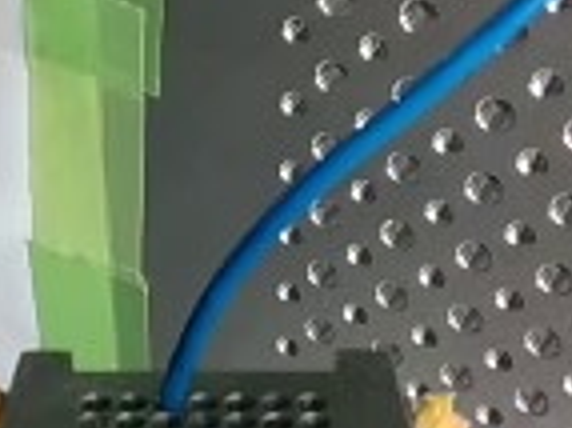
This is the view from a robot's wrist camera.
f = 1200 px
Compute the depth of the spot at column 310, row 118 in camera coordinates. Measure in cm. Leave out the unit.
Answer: 30
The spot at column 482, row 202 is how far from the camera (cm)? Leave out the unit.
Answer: 29
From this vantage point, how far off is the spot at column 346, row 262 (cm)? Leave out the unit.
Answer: 32
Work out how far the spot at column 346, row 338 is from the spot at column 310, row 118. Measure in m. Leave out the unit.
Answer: 0.07
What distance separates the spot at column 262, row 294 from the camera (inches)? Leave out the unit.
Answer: 13
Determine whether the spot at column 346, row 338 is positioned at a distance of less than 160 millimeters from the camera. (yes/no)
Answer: No.
